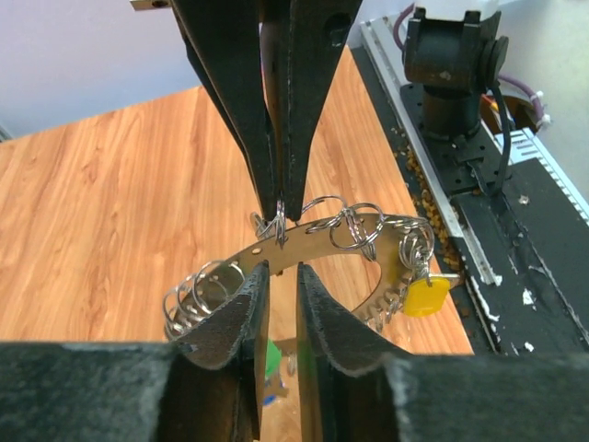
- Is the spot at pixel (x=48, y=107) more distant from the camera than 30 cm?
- Yes.
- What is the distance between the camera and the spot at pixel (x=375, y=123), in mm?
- Estimated at 523 mm.
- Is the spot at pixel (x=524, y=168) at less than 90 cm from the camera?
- Yes.
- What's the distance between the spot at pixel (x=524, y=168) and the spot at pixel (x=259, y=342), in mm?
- About 422 mm apart.
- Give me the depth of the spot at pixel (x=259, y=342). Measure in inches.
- It's roughly 3.6 in from the lens.
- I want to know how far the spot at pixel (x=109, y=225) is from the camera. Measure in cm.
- I'd estimate 51.6 cm.
